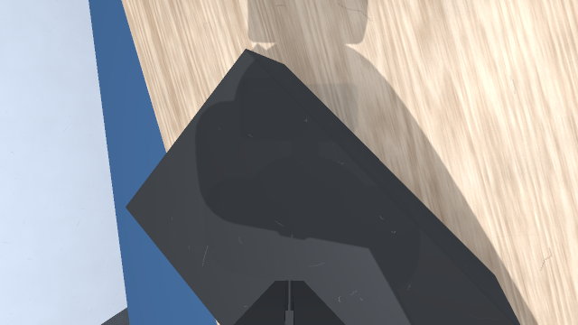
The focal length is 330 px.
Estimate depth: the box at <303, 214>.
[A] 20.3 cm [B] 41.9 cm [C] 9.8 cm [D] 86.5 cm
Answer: [A]
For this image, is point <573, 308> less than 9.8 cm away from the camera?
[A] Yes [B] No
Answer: [B]
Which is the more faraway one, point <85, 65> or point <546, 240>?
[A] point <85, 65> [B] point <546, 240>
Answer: [A]
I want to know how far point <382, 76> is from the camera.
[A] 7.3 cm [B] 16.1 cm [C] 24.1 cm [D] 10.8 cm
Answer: [C]
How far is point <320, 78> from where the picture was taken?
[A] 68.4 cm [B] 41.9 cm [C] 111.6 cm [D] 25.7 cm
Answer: [D]
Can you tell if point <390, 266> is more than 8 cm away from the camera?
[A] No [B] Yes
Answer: [B]
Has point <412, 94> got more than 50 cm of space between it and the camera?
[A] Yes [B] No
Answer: [B]
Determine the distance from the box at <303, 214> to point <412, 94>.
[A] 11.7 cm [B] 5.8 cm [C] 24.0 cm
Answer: [A]
